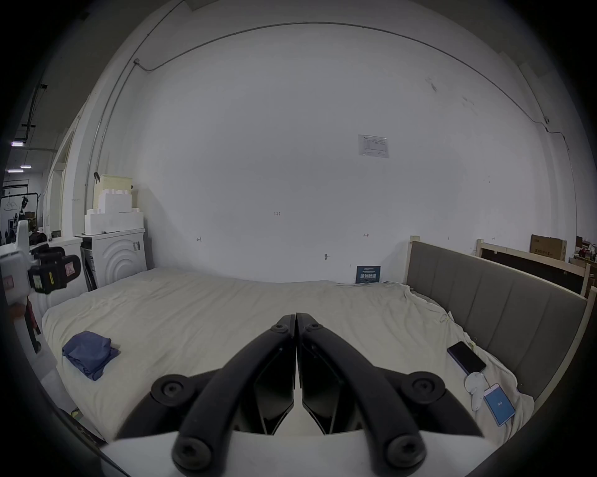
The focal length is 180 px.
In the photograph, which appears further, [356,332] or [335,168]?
[335,168]

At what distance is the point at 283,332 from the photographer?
0.08 m

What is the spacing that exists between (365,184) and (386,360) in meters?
1.03

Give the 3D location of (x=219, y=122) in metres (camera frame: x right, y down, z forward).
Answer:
(-0.646, -0.945, 1.137)

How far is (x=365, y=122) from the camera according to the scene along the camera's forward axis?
1.05 metres

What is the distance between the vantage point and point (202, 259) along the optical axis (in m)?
1.28

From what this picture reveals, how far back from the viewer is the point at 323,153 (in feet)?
3.65

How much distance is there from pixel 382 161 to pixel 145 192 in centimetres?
210.1

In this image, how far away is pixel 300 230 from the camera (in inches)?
46.72

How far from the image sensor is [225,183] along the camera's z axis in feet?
3.91

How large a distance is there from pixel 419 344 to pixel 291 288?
0.77m

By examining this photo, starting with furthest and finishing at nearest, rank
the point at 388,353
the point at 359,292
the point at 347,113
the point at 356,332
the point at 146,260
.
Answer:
the point at 146,260 > the point at 347,113 > the point at 359,292 > the point at 356,332 > the point at 388,353

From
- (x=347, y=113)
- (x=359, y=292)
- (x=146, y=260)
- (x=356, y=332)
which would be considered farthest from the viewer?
(x=146, y=260)

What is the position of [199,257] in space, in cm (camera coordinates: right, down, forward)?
(-80.3, 14.7, 127.8)

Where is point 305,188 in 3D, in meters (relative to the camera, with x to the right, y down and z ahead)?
(0.045, -0.340, 1.152)

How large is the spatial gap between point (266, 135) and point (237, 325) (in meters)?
1.20

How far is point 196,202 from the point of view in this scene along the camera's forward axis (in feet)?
4.04

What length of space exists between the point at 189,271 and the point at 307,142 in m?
1.38

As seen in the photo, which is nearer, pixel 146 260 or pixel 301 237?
pixel 301 237

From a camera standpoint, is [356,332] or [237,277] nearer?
[356,332]

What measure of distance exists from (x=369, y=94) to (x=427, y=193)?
35.16 inches

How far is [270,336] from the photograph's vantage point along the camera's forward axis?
0.08 metres

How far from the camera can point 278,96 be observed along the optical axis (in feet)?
3.53
